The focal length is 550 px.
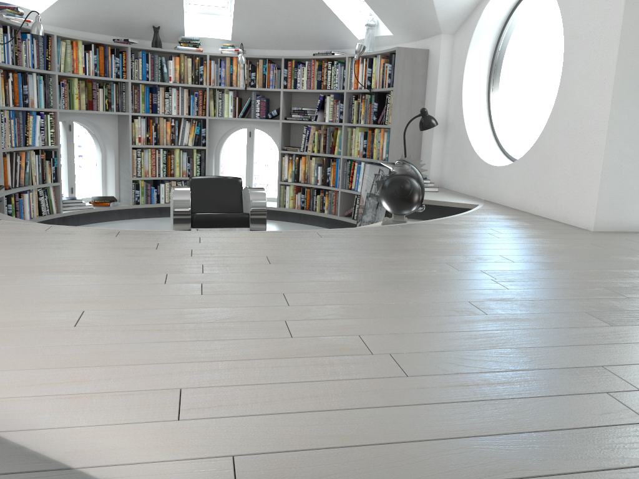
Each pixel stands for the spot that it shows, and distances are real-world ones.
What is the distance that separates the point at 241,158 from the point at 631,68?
28.5m

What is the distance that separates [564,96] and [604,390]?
2886mm

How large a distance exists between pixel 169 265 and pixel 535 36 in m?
30.5

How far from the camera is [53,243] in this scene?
2.45 metres

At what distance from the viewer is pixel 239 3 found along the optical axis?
644cm

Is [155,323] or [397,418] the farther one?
[155,323]

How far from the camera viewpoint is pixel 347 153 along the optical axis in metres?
6.53

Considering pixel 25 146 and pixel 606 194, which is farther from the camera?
pixel 25 146

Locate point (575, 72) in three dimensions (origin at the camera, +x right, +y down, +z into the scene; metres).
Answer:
(1.67, -0.98, 3.60)

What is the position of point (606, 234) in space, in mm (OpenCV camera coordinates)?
(1727, 72, 3332)

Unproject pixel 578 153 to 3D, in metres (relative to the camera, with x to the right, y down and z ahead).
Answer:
(1.67, -0.45, 3.57)

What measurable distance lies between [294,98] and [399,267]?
5.17 m

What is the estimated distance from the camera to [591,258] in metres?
2.67

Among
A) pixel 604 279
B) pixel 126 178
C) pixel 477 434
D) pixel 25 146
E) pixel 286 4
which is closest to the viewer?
pixel 477 434

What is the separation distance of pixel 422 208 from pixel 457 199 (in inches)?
26.7

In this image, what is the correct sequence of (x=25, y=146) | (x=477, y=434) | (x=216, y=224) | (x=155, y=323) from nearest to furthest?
(x=477, y=434)
(x=155, y=323)
(x=216, y=224)
(x=25, y=146)

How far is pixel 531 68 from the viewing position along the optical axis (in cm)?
2887

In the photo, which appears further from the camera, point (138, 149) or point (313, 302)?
point (138, 149)

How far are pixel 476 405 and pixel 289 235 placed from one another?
5.83ft

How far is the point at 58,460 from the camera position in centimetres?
94

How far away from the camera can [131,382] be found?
1219 mm

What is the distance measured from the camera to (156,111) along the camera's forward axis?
6792 millimetres

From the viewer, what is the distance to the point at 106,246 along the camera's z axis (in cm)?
245
